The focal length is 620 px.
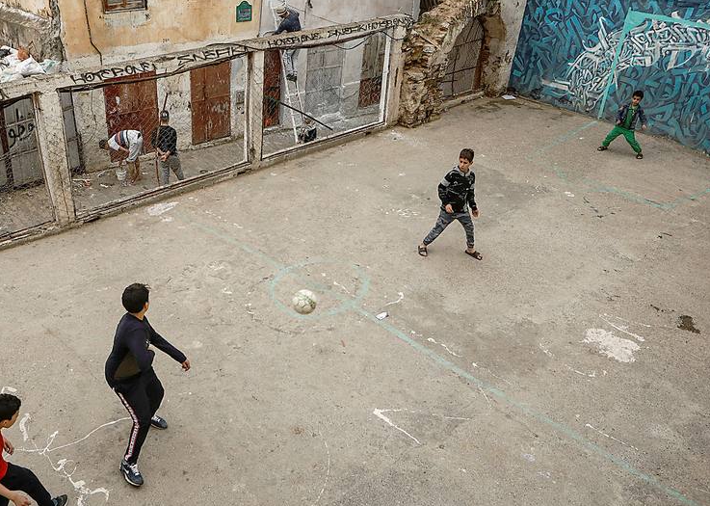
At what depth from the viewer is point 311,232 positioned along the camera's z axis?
8825 mm

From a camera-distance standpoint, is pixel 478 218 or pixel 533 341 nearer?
pixel 533 341

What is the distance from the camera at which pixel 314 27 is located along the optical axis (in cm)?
1463

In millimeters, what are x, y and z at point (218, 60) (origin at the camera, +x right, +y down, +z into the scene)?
(-2060, -2904, 9075)

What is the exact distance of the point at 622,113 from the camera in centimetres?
1338

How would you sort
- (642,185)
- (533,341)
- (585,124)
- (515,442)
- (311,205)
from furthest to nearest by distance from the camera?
(585,124) → (642,185) → (311,205) → (533,341) → (515,442)

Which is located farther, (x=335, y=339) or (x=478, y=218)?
(x=478, y=218)

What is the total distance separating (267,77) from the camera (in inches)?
567

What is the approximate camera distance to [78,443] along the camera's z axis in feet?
16.9

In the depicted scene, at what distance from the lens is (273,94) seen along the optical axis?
1497 cm

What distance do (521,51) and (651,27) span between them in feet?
9.53

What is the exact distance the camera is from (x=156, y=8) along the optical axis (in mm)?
11538

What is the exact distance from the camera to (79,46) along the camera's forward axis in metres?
10.5

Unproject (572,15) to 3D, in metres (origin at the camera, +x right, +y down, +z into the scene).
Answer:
(4.64, -5.14, 14.13)

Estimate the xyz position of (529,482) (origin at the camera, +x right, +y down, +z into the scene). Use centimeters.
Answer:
(142, 191, 546)

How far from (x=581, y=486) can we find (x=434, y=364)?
172cm

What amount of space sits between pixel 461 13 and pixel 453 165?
3755 mm

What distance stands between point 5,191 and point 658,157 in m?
12.3

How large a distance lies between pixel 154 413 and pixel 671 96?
39.6 feet

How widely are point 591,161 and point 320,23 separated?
6.85 meters

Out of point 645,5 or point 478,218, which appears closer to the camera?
point 478,218

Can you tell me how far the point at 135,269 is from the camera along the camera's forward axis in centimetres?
755

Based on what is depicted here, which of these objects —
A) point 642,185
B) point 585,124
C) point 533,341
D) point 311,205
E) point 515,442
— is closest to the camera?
point 515,442
